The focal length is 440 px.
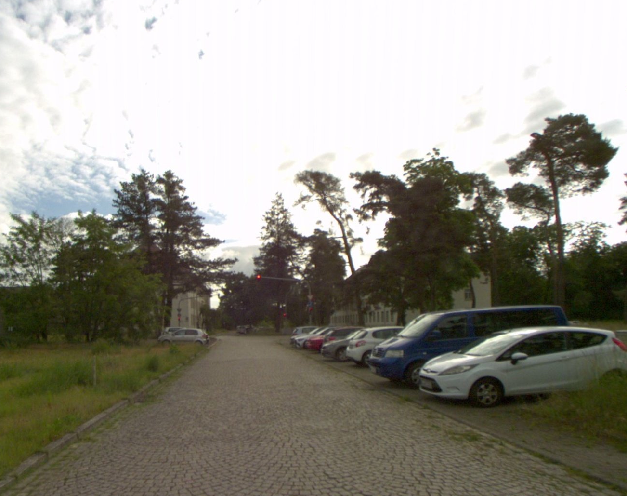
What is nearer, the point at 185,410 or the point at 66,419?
the point at 66,419

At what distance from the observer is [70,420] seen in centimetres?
656

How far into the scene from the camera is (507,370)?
28.6 feet

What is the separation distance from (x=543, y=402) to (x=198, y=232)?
49139mm

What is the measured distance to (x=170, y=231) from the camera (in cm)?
5269

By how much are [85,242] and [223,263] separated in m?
25.7

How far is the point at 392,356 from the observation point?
36.8ft

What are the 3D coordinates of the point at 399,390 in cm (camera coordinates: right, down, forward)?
(211, 358, 1118)

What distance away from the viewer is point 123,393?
943 centimetres

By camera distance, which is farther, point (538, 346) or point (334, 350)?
point (334, 350)

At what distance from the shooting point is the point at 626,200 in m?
66.1

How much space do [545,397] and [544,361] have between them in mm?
688

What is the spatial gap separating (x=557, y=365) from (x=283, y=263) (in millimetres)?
66610

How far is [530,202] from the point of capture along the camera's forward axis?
195ft

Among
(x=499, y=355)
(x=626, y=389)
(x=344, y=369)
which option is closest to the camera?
(x=626, y=389)

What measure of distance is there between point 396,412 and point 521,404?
265 centimetres

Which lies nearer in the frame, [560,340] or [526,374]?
[526,374]

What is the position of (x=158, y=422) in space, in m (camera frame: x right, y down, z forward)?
(-2.80, 3.10, 7.17)

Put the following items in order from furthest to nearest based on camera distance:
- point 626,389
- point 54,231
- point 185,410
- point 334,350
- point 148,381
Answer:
point 54,231
point 334,350
point 148,381
point 185,410
point 626,389

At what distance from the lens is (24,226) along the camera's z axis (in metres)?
30.0

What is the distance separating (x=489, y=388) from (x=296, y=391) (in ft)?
13.8

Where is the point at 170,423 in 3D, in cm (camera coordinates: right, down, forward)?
(-254, 308, 708)

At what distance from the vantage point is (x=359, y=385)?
12.0 metres
